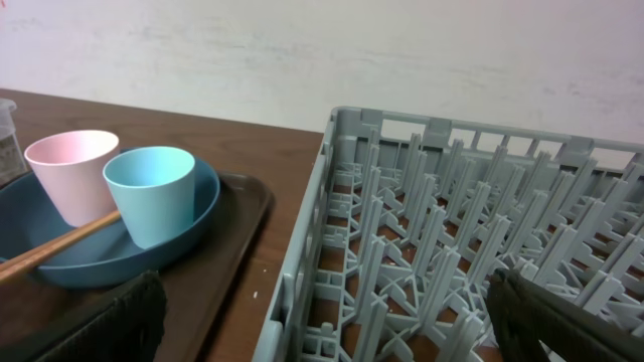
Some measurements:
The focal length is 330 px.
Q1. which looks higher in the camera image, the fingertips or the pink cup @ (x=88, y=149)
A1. The pink cup @ (x=88, y=149).

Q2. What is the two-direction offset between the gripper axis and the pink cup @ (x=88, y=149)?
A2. Left by 24.4 cm, down by 4.1 cm.

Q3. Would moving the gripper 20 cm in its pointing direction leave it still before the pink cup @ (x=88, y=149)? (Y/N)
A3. Y.

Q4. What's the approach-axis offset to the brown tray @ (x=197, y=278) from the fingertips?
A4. 16.5 cm.

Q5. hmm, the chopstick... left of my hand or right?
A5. Left.

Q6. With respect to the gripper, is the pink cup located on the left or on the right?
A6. Left.

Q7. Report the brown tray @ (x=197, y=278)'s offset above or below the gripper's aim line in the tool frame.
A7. Down by 13.8 cm.

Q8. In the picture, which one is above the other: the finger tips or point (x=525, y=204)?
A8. Point (x=525, y=204).

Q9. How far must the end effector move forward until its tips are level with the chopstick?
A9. 11.1 cm.

